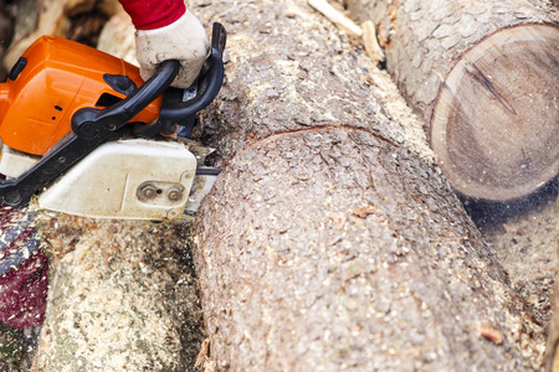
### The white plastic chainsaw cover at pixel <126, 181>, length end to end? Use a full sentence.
The maximum extent of the white plastic chainsaw cover at pixel <126, 181> is roughly 19 cm.

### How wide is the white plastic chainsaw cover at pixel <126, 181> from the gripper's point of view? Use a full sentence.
The white plastic chainsaw cover at pixel <126, 181> is roughly 9 cm across.

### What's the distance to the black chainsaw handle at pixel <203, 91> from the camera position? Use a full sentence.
The depth of the black chainsaw handle at pixel <203, 91> is 80 cm.

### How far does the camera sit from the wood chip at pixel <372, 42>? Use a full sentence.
Along the camera's viewing axis, the wood chip at pixel <372, 42> is 110 cm out.

